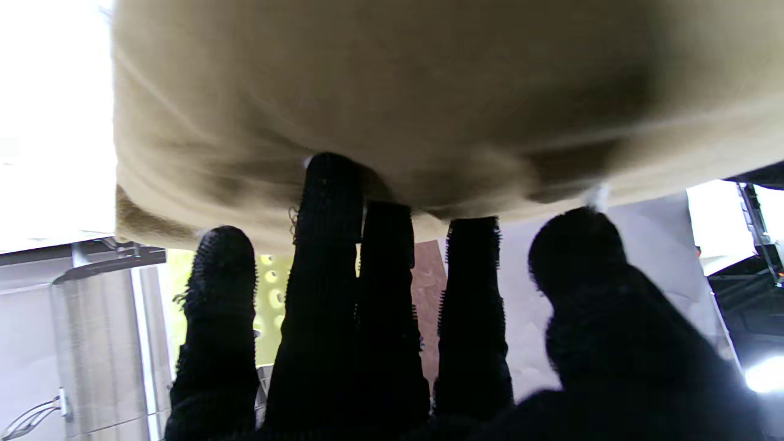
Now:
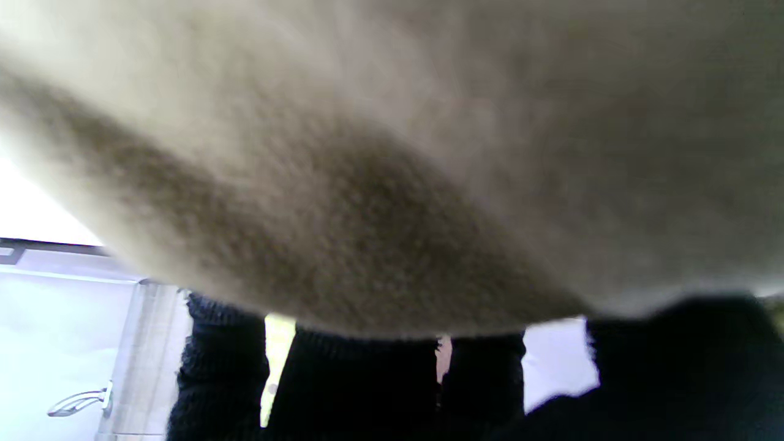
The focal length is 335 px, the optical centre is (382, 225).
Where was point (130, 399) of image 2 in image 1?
[90, 398]
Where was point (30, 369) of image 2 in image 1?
out of view
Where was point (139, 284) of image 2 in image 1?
[54, 285]
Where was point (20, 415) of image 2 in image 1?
out of view
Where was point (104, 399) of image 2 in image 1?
[61, 406]
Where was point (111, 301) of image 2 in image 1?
[27, 311]
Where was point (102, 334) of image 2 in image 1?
[31, 346]
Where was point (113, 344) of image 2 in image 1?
[48, 352]
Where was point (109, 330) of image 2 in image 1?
[37, 340]
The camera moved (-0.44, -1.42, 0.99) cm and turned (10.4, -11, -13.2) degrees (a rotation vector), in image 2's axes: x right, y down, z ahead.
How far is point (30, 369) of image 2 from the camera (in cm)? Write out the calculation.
In image 1: out of view, so can't triangulate
Depth: about 40.9 cm
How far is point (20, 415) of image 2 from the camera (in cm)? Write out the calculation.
In image 1: out of view, so can't triangulate
Depth: about 38.9 cm
